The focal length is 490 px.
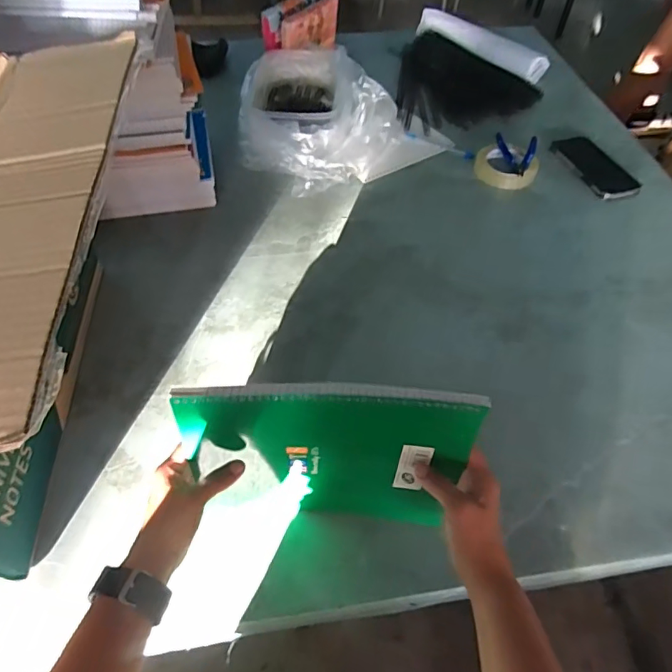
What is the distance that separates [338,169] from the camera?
0.834 meters

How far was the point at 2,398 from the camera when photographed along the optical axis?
240 mm

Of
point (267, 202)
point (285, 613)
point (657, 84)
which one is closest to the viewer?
point (285, 613)

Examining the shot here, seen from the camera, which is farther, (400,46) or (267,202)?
(400,46)

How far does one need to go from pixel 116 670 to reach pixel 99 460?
0.846 feet

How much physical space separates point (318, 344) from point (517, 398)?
259mm

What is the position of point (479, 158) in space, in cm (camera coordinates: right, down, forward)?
(25.3, -31.4, 88.9)

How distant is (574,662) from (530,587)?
2.991 feet

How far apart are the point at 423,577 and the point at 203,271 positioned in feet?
1.636

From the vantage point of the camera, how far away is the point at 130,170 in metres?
0.696

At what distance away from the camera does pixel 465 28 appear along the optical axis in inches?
43.62

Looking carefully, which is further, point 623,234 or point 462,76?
point 462,76

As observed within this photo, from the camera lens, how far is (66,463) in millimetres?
529

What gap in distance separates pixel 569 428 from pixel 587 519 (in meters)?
0.109

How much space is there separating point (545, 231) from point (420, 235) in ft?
0.679

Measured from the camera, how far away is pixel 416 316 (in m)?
0.681

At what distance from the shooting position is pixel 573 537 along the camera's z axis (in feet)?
1.684

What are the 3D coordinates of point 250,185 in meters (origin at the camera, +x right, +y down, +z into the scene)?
(-0.148, -0.258, 0.843)

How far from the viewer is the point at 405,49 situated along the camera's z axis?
1.094m

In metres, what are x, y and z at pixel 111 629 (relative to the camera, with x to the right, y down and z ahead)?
(-0.163, 0.212, 0.337)

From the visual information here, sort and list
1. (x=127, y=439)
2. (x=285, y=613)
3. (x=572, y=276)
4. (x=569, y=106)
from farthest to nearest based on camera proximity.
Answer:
(x=569, y=106)
(x=572, y=276)
(x=127, y=439)
(x=285, y=613)

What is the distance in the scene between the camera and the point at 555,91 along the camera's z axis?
3.439ft

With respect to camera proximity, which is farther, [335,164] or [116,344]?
[335,164]
